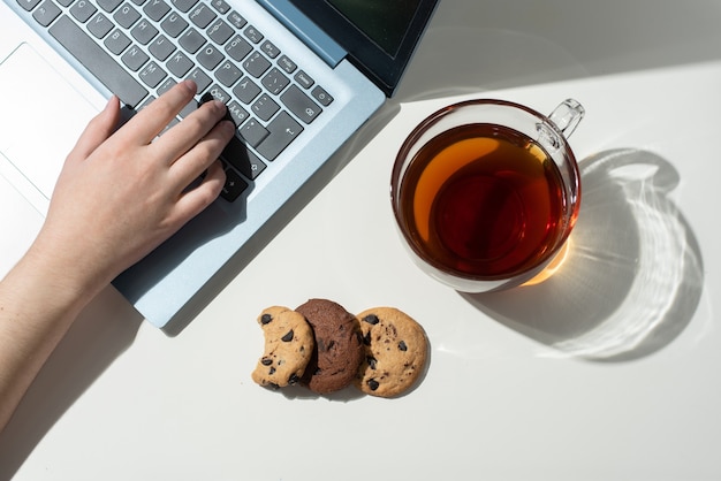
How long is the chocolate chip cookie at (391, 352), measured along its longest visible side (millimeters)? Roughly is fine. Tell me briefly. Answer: Somewhere around 68 millimeters.
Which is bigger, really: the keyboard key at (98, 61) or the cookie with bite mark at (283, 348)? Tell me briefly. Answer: It's the keyboard key.
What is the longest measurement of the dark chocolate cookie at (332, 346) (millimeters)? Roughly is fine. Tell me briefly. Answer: It's about 68 millimeters long.
